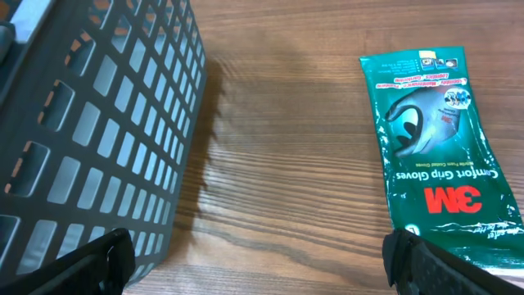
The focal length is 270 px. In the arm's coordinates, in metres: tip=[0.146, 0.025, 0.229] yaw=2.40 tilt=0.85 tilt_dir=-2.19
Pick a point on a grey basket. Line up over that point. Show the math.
Grey basket: at (91, 123)
Going straight down, the gripper lands at: (289, 251)
Offset right in the picture ≈ -0.118 m
Offset up in the picture ≈ 0.074 m
Picture right, in the arm's axes = (cos(yaw), sin(yaw)) = (cos(2.40), sin(2.40)) = (-0.737, 0.675)
Picture up, in the arm's axes = (-sin(yaw), cos(yaw)) = (-0.675, -0.737)
Move = offset right × picture right + offset up × picture up = -0.118 × (-0.737, 0.675) + 0.074 × (-0.675, -0.737) = (0.037, -0.134) m
Goal = tip + move = (0.146, 0.025) + (0.037, -0.134) = (0.183, -0.109) m
Distance to move = √(0.037² + (-0.134)²) = 0.139 m
Lined up before moving (within 0.02 m)? 0.139 ≥ 0.02, so no
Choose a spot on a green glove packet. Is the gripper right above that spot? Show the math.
Green glove packet: at (442, 165)
Going straight down, the gripper lands at: (289, 251)
Offset right in the picture ≈ 0.188 m
Offset up in the picture ≈ 0.097 m
Picture right, in the arm's axes = (cos(yaw), sin(yaw)) = (cos(2.40), sin(2.40)) = (-0.737, 0.675)
Picture up, in the arm's axes = (-sin(yaw), cos(yaw)) = (-0.675, -0.737)
Move = offset right × picture right + offset up × picture up = 0.188 × (-0.737, 0.675) + 0.097 × (-0.675, -0.737) = (-0.204, 0.055) m
Goal = tip + move = (0.146, 0.025) + (-0.204, 0.055) = (-0.058, 0.080) m
Distance to move = √((-0.204)² + 0.055²) = 0.211 m
Lined up (within 0.02 m)? 0.211 ≥ 0.02, so no
